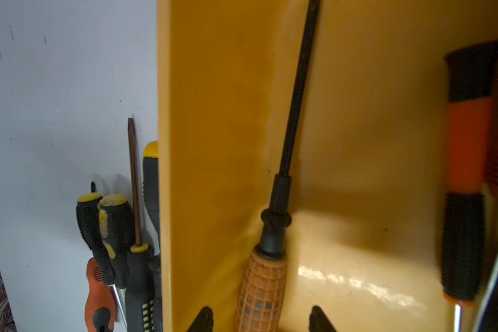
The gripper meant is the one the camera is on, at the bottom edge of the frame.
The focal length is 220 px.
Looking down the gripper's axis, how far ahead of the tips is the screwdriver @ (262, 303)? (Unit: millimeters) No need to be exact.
19
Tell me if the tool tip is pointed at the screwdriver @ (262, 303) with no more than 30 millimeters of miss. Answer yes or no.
Yes
